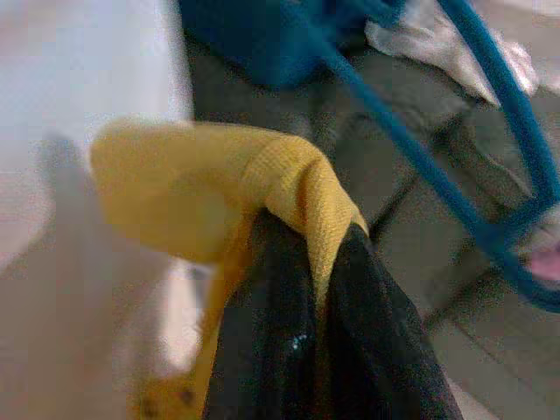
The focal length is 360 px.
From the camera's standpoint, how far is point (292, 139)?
0.262 feet

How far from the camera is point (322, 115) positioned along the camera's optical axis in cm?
63.2

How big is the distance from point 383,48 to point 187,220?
57.4 centimetres

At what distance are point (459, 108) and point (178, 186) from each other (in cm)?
54.3

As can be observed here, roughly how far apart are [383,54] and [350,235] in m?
0.590

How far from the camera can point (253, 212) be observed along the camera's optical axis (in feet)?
0.276

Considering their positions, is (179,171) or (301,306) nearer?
(301,306)

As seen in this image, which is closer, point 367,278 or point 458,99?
point 367,278

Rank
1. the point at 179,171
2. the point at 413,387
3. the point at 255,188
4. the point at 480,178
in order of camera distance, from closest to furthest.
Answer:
the point at 413,387
the point at 255,188
the point at 179,171
the point at 480,178

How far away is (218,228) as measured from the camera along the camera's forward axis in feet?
0.358

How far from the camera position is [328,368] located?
0.065 metres

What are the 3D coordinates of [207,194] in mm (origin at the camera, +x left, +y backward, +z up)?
(21, -102, 5)

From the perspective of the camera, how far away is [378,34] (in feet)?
1.900

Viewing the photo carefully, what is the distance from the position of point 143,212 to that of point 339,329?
0.084m

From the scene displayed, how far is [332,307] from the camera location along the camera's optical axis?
0.212 feet

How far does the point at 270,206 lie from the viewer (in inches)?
3.05

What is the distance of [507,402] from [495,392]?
1.33 inches

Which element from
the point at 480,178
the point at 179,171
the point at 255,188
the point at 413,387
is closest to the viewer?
the point at 413,387

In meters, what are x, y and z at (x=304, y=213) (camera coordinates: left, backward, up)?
(-0.005, -0.074, 0.000)

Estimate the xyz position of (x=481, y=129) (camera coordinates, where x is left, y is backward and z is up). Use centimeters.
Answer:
(-29.7, -51.6, 12.2)

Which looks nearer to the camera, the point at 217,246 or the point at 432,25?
the point at 217,246

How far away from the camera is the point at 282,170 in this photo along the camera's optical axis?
0.247 ft

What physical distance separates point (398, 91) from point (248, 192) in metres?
0.545
